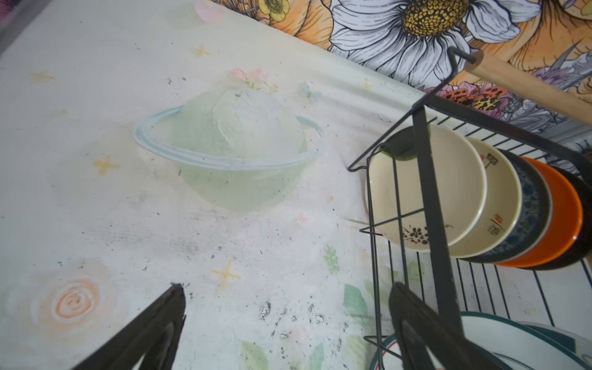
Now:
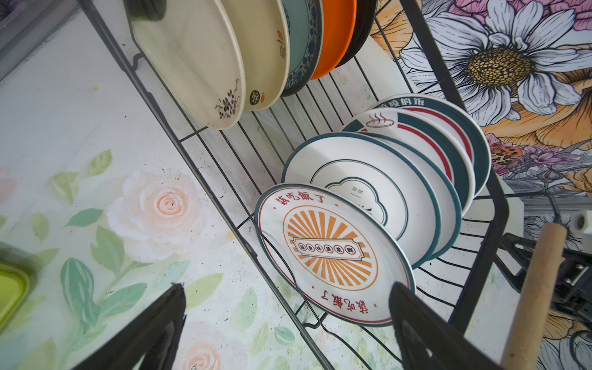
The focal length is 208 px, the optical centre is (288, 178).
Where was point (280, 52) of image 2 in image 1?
moved
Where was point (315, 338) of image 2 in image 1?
out of view
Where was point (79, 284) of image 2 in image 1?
out of view
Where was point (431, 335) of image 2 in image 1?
on the gripper
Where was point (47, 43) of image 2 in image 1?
out of view
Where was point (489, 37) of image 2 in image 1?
out of view
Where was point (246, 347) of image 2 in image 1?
out of view
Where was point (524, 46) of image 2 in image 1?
out of view
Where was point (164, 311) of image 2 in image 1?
on the gripper
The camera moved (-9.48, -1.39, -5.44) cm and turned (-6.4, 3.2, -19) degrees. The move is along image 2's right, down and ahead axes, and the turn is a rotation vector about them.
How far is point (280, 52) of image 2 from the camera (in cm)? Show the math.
Same point in image 1: it moved, so can't triangulate
Estimated depth ≈ 19.8 cm
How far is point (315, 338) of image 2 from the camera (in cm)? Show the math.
Same point in image 1: out of view, so can't triangulate
Estimated depth ≈ 30.5 cm
